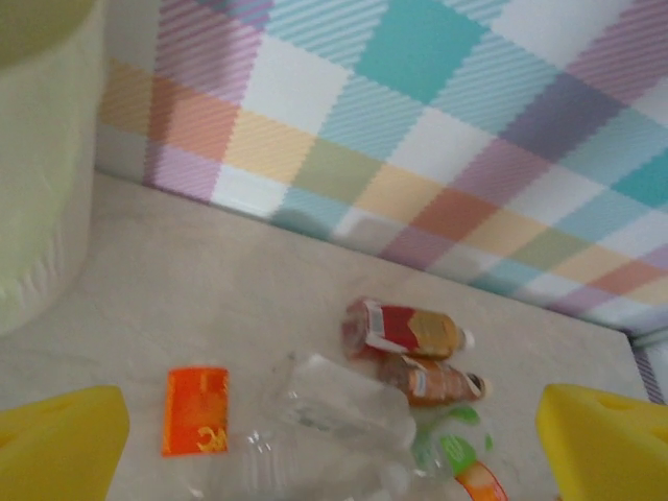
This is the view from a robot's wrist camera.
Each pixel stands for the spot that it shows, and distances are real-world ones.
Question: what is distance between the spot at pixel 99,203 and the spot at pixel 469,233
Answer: 19 inches.

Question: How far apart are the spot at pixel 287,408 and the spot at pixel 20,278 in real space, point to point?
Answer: 10 inches.

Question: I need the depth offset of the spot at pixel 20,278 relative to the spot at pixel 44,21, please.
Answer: 4 inches.

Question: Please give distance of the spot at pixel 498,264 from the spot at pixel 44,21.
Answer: 24 inches.

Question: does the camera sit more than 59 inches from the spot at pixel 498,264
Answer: No.

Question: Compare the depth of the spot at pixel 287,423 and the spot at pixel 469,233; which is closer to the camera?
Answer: The spot at pixel 287,423.

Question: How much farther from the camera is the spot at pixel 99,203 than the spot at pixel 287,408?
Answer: 3 inches.

